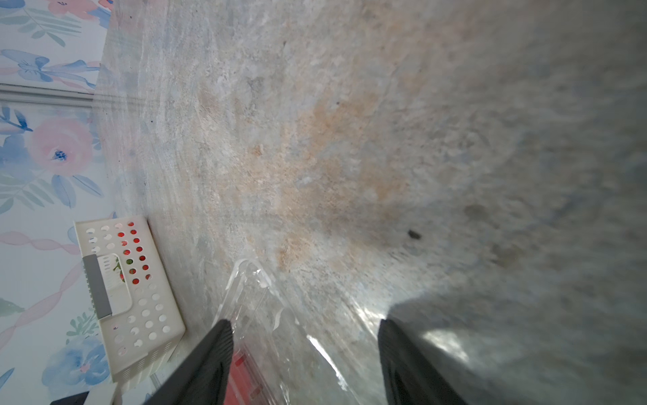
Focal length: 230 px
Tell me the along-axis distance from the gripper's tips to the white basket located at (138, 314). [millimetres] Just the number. 140
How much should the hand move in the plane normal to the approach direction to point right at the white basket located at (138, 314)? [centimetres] left 22.5; down 16.6
